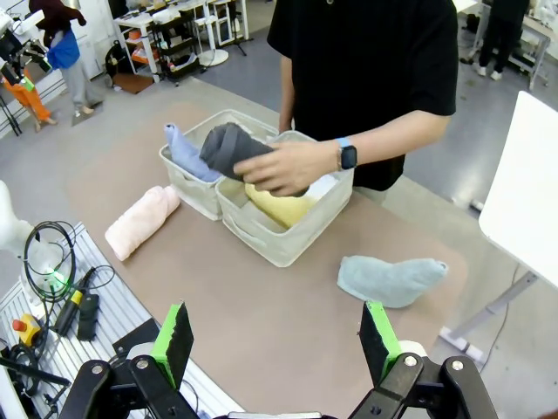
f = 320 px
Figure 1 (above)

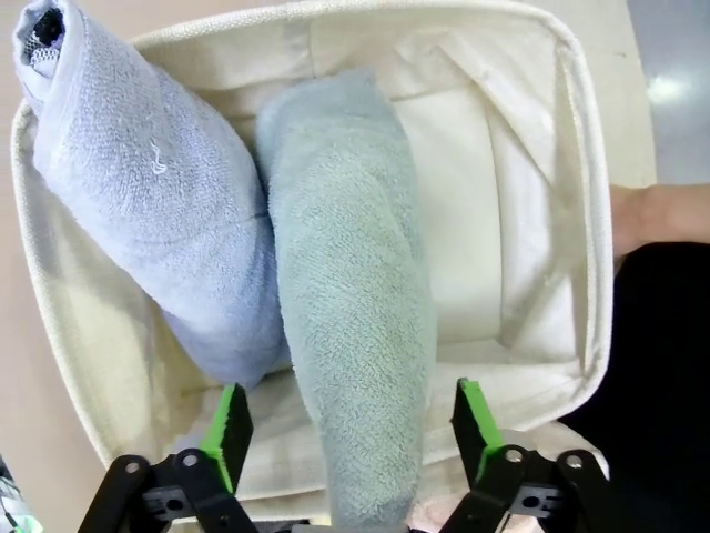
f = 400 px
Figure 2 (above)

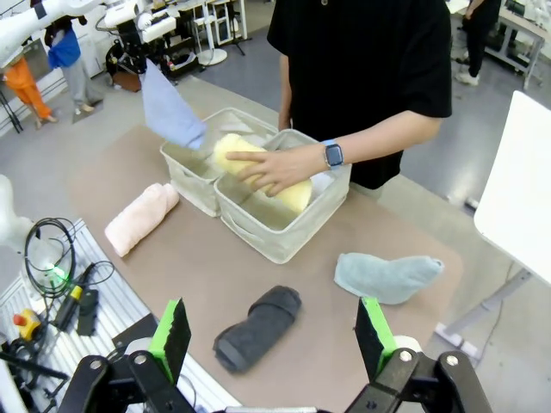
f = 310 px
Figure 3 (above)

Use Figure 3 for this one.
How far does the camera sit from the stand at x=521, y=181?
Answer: 0.87 m
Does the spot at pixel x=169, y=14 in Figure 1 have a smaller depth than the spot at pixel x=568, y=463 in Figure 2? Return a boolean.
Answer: false
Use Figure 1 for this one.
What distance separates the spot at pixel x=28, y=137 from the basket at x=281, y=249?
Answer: 3.70 m
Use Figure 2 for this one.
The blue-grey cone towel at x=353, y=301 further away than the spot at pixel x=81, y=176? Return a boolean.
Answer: true
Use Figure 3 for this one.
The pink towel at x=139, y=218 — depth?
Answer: 0.75 m
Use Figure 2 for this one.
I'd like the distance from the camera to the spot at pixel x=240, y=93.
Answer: 0.21 m
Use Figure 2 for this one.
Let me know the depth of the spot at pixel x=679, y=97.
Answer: 1.16 m
